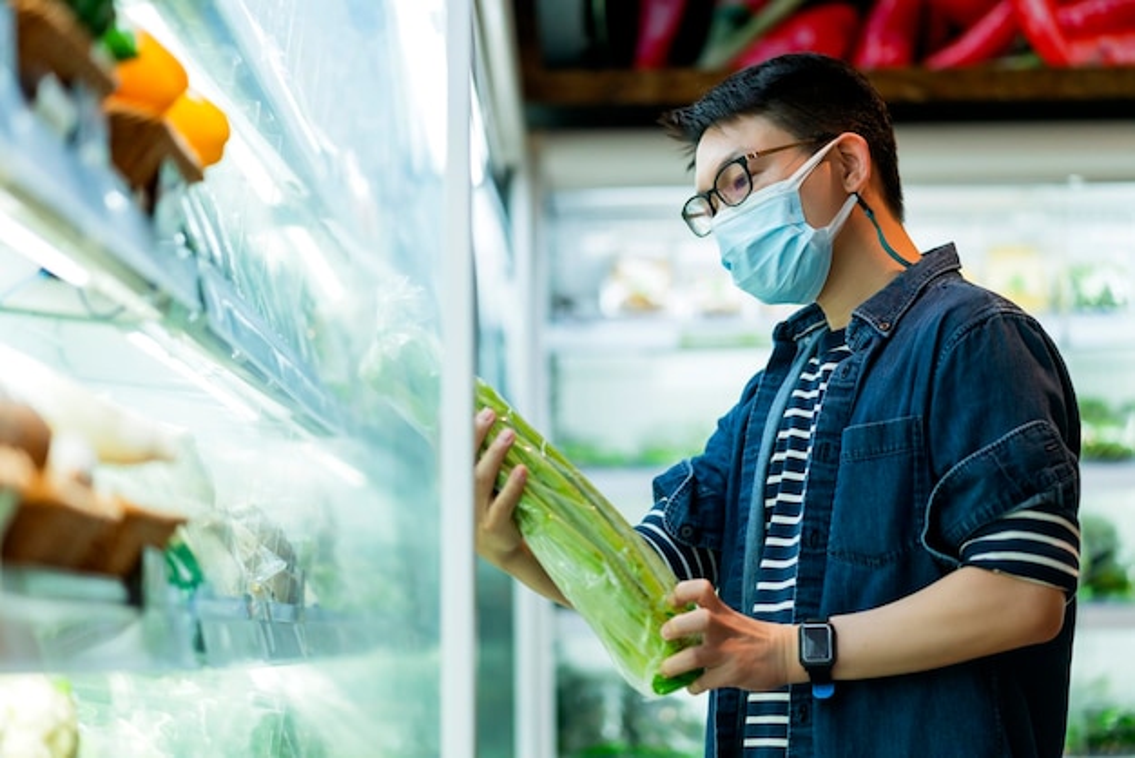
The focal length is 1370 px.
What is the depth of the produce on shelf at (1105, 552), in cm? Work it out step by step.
Edge pixels: (1101, 516), (1101, 600)
Actual span ≈ 23.5 cm
Span in pixels = 600 − 516 = 84 px
Depth = focal length × actual span / span in pixels = 1370 × 23.5 / 84 = 383.3 cm
